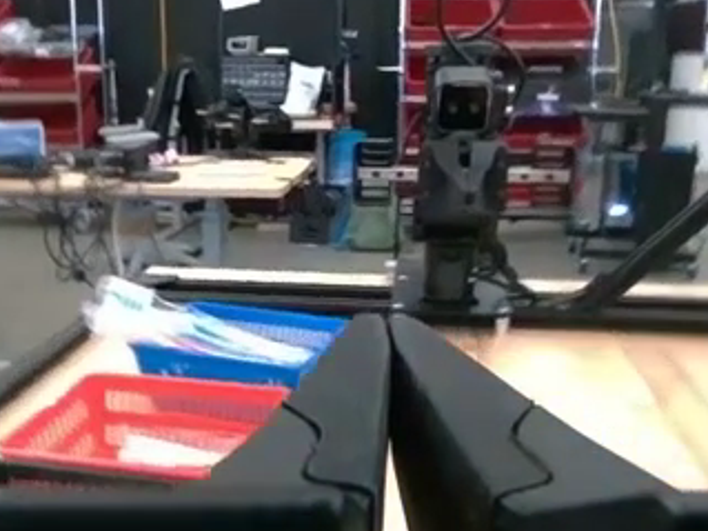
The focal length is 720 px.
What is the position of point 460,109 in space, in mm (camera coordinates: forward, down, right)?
(599, -130, 88)

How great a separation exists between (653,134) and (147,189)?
113.01 inches

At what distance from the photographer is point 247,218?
12.026 ft

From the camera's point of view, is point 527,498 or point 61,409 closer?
point 527,498

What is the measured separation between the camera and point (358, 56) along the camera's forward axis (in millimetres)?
4224

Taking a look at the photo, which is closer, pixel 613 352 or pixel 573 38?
pixel 613 352

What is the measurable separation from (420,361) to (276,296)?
72.7 centimetres

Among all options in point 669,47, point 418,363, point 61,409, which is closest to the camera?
point 418,363

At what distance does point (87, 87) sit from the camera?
13.995ft

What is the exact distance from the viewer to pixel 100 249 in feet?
10.52

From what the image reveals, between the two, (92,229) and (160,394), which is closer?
(160,394)

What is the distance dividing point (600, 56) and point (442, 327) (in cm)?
403.5

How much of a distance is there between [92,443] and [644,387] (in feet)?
1.48

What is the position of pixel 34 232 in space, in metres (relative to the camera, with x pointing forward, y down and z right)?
(4.531, -0.215, -2.061)

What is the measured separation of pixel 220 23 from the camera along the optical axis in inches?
167.11

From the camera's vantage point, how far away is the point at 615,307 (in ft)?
2.51

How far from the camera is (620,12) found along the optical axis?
431.1cm

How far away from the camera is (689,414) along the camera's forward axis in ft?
1.91

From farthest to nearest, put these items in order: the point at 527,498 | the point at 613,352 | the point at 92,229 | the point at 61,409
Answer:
the point at 92,229 → the point at 613,352 → the point at 61,409 → the point at 527,498

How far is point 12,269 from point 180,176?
213.1 cm

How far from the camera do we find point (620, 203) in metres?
3.88

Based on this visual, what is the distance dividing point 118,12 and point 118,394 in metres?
4.30

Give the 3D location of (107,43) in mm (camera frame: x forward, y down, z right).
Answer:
(4293, -1367, -1519)
